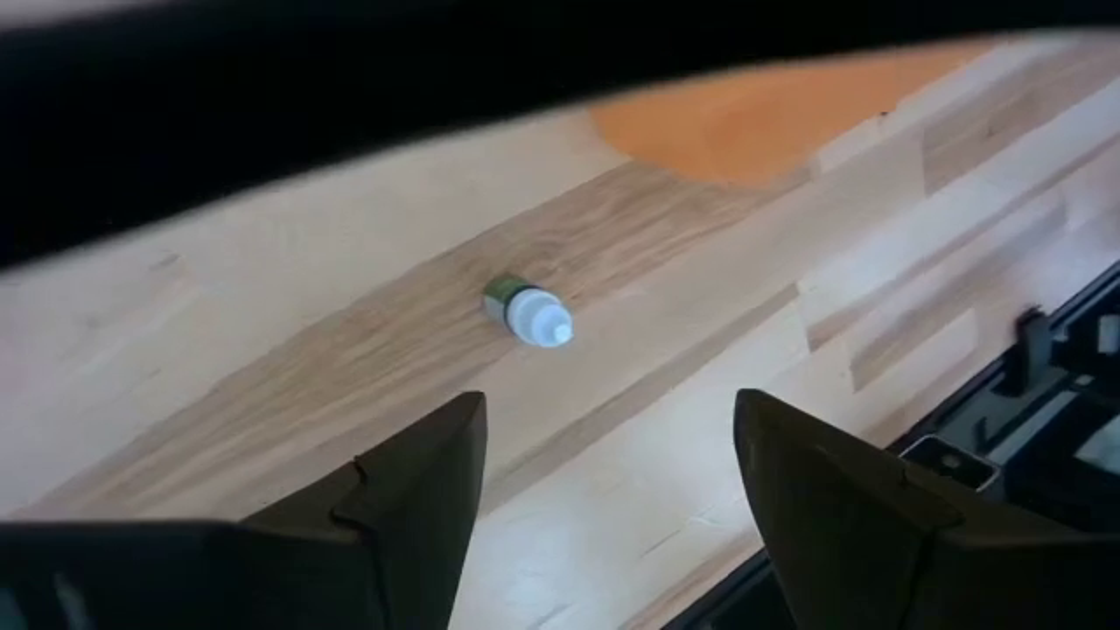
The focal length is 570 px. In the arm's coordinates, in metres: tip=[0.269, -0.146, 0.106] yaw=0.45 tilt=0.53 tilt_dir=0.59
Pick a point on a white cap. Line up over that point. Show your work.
White cap: pixel (538, 317)
Where the gripper would land: (435, 299)
Gap right in the picture ≈ 0.021 m
Gap up in the picture ≈ 0.000 m
Picture right, in the arm's axes = (cos(yaw), sin(yaw)) = (cos(0.45), sin(0.45)) = (0.900, 0.435)
Picture up, in the arm's axes = (-sin(yaw), cos(yaw)) = (-0.435, 0.900)
Move = gap right × picture right + gap up × picture up = 0.021 × (0.900, 0.435) + 0.000 × (-0.435, 0.900) = (0.019, 0.009) m
Goal = tip + move = (0.269, -0.146) + (0.019, 0.009) = (0.288, -0.137) m
Distance to move = √(0.019² + 0.009²) = 0.021 m
Lined up to begin with (within 0.02 m)? 0.021 ≥ 0.02, so no
